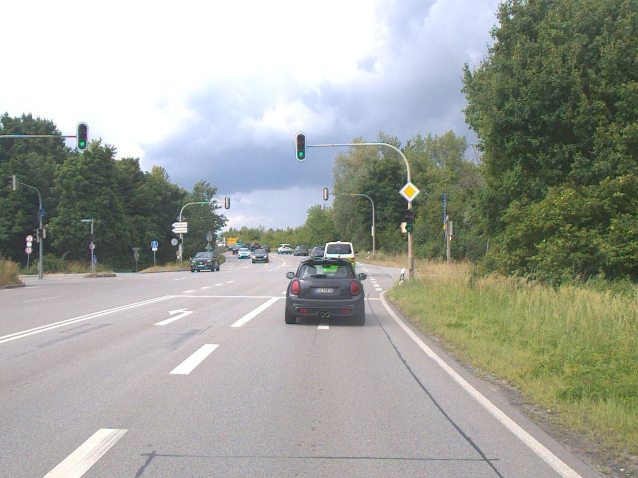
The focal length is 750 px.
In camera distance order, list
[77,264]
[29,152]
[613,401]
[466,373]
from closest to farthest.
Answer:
[613,401], [466,373], [77,264], [29,152]

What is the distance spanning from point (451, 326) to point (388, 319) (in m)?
2.63

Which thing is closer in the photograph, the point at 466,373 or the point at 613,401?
the point at 613,401

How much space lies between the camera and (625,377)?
7.84 m

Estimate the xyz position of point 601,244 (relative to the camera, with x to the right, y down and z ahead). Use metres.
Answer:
(8.48, 0.16, 22.70)

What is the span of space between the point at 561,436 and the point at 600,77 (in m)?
20.1

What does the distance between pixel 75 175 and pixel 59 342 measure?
57346 millimetres

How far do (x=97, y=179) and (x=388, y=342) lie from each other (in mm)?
59477

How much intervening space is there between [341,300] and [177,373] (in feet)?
21.0

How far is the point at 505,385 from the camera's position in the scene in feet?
29.2

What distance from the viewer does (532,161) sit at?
26294mm

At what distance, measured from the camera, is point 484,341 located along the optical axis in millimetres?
11896

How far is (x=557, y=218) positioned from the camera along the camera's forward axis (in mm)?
23815

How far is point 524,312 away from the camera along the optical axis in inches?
577

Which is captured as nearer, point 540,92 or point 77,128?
point 540,92

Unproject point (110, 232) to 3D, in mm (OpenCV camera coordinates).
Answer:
(-18936, -557, 68275)

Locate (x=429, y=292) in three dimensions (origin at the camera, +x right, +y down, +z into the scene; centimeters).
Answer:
(345, 161, 2360)

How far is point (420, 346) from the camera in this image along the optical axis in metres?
12.7

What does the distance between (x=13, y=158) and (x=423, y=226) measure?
139 feet

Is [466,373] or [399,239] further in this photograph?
[399,239]

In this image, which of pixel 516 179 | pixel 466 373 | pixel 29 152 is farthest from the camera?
pixel 29 152

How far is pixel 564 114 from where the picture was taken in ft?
80.5

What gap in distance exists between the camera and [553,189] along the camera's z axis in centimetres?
2495
